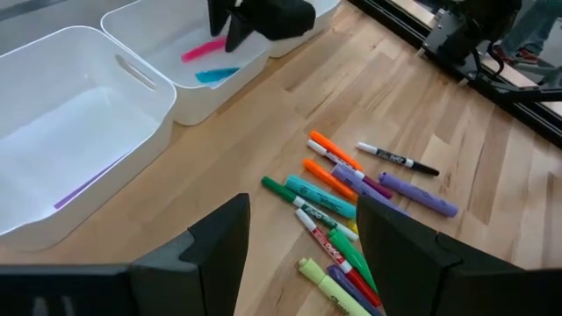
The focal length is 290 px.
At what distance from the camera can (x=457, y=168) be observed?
46.2 centimetres

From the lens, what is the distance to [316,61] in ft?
1.629

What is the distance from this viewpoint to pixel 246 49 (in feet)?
1.459

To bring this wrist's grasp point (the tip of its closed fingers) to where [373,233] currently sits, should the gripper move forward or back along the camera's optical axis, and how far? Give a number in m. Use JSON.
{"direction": "back", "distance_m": 0.018}

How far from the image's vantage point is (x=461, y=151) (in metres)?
0.487

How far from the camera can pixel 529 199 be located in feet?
1.553

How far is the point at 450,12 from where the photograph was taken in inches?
25.45

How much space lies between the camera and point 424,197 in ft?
1.301

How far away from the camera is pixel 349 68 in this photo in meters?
0.513

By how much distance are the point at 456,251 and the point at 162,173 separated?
31.6 cm

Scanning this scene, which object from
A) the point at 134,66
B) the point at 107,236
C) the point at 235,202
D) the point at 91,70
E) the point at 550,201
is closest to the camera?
the point at 235,202

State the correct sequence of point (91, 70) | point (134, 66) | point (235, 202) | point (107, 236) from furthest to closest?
1. point (91, 70)
2. point (134, 66)
3. point (107, 236)
4. point (235, 202)

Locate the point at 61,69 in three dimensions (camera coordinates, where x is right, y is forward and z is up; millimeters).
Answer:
(-238, 303, 98)

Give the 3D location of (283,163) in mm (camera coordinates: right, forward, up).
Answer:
(1, 377, -4)

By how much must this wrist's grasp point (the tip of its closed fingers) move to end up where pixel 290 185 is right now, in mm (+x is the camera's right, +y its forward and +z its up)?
(-1, 245, -12)

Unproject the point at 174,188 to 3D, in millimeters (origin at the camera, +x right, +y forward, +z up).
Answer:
(-123, 322, -31)

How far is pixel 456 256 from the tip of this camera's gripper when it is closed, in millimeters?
55

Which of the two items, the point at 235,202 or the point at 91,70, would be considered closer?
the point at 235,202

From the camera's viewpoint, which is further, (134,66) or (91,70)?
(91,70)

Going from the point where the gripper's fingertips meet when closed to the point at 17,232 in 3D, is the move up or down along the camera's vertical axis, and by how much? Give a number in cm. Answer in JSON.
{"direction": "down", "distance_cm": 3.3}

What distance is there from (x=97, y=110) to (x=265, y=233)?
0.814 ft

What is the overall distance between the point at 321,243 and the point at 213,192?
13.9 cm

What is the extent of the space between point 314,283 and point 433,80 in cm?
47.3

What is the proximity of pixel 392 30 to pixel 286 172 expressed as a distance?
450 mm

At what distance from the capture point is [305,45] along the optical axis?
50.9 centimetres

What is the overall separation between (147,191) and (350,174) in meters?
0.251
